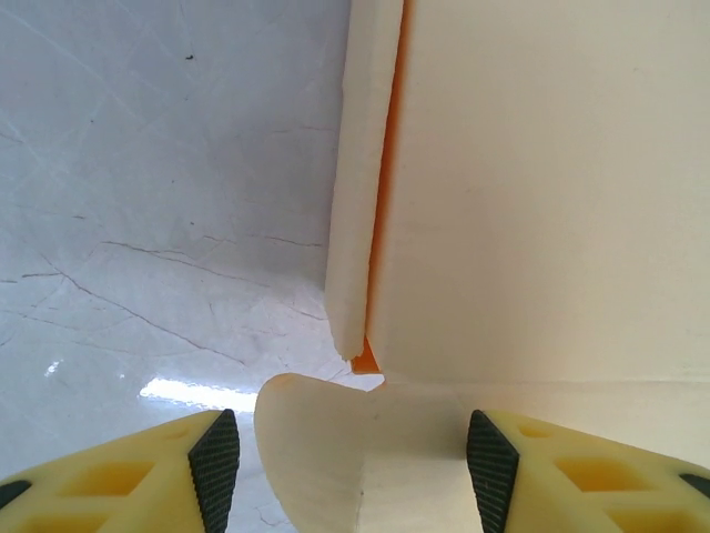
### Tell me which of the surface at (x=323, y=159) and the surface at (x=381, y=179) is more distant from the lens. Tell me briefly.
Probably the surface at (x=323, y=159).

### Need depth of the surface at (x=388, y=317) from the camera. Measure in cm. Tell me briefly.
Somewhere near 8.8 centimetres.

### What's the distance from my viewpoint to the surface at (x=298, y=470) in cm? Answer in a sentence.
That's 9.2 centimetres.

